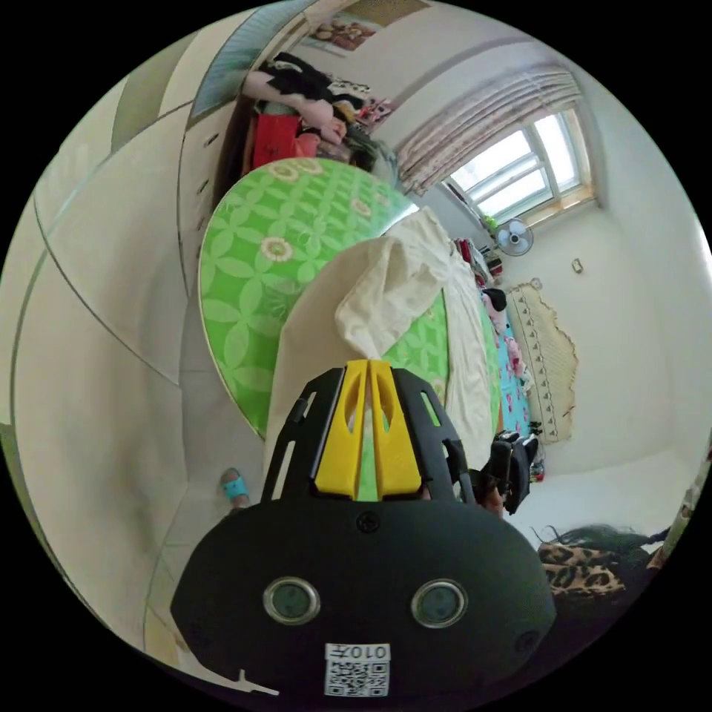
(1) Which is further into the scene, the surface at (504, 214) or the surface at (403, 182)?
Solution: My answer is the surface at (504, 214).
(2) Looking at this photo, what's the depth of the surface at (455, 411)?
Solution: Estimated at 52.8 centimetres.
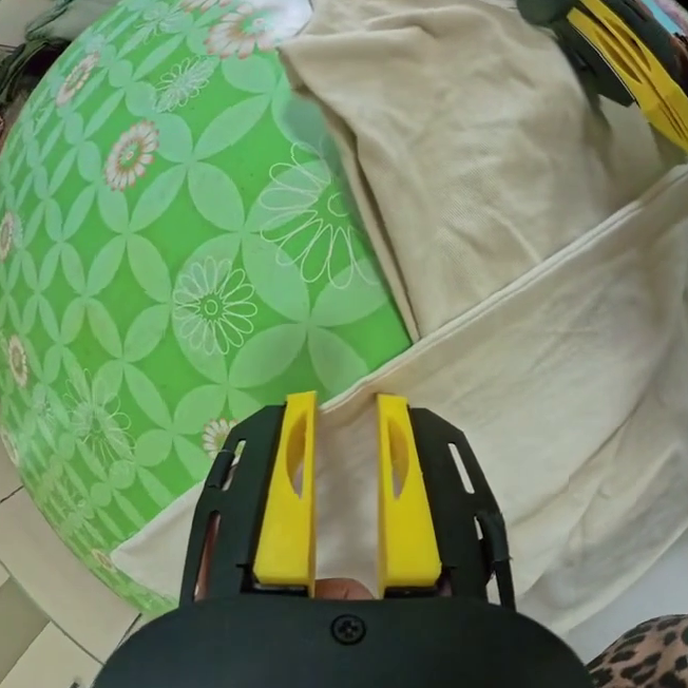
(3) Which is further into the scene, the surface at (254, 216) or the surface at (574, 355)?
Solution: My answer is the surface at (254, 216).
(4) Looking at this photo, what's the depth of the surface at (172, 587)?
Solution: Estimated at 27.7 centimetres.
